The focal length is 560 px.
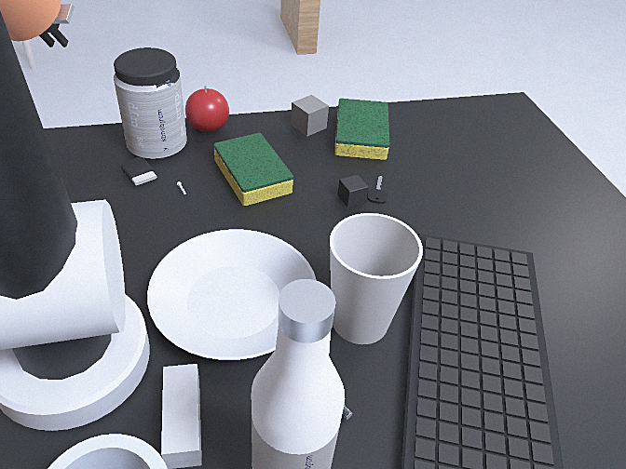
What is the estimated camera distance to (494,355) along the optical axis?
0.538 m

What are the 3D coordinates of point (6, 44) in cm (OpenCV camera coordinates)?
(-15.6, -9.7, 27.6)

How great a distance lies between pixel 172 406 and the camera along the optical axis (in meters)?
0.462

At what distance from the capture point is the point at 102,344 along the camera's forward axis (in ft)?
1.571

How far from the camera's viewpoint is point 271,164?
0.709 meters

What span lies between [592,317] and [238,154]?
0.448m

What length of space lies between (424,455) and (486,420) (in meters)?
0.068

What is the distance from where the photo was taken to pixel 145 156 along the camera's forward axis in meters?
0.737

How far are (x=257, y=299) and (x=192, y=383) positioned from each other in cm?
12.9

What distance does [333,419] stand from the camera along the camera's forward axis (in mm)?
344

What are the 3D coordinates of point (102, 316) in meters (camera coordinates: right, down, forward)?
(-0.155, 0.061, 0.404)

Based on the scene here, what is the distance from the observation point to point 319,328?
28.8 centimetres

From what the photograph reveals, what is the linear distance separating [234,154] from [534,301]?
0.394 meters

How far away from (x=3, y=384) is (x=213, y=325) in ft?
0.628

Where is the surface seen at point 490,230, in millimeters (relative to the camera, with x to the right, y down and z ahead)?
(214, -5, 690)

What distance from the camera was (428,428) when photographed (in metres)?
0.479

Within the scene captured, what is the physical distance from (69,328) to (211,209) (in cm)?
30.0

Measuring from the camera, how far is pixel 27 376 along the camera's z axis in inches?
18.23
